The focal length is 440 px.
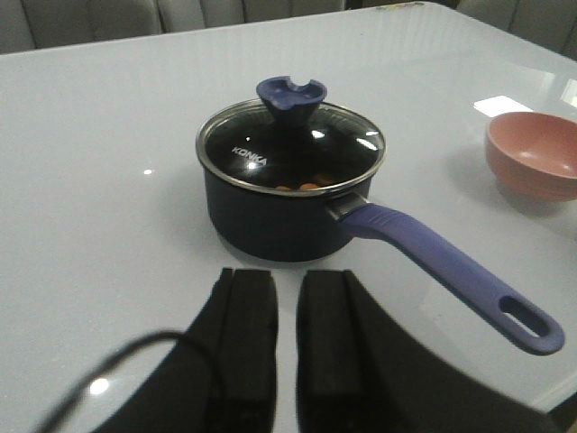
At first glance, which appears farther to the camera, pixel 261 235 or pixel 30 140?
pixel 30 140

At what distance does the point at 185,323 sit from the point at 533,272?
0.319 meters

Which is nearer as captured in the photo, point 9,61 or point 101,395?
point 101,395

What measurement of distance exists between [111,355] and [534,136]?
1.687 ft

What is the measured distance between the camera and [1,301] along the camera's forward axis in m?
0.367

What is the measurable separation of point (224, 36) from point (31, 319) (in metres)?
0.615

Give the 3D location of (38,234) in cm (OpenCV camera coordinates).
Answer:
(-23.7, 3.5, 42.5)

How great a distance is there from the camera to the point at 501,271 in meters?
0.418

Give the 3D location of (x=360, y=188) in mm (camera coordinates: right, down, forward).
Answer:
(58, -8, 363)

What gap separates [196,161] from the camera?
523mm

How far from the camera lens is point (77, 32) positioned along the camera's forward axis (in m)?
0.943

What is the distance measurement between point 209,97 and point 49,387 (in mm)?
435

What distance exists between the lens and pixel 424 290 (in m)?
0.395

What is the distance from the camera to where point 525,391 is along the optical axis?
12.93 inches

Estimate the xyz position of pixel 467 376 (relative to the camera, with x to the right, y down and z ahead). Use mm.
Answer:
(31, 31, 77)

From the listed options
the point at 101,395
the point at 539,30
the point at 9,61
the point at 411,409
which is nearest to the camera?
the point at 411,409

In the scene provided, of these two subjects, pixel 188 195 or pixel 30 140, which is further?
pixel 30 140

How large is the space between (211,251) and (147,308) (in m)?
0.077

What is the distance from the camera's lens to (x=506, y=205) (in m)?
0.493

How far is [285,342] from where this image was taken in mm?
346

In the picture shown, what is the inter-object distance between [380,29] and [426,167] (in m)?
0.460

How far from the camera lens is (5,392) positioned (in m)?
0.309

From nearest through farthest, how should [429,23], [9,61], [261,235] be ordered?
[261,235]
[9,61]
[429,23]
